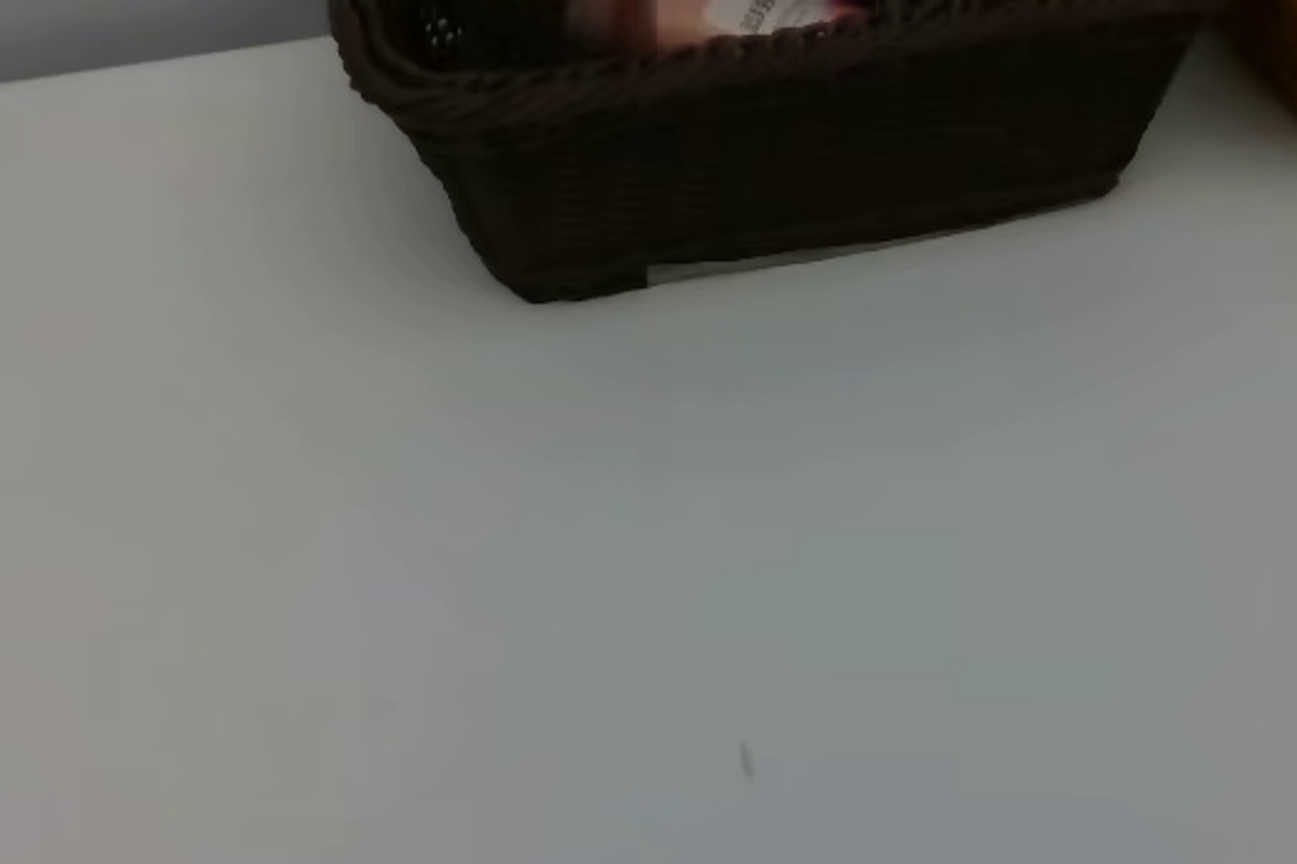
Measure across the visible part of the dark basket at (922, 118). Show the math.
Real size ≈ 25.4 cm
Opposite edges: (419, 150), (1133, 150)
Apparent size = 1133 - 419 = 714 px
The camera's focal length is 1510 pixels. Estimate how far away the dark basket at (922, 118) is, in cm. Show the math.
Depth = focal length · real size / apparent size = 1510 · 25.4 / 714 = 53.7 cm
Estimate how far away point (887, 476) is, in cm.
51.3
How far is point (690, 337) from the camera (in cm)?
55.6
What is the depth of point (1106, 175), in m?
0.565
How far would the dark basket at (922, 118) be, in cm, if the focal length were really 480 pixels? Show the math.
Depth = focal length · real size / apparent size = 480 · 25.4 / 714 = 17.1 cm
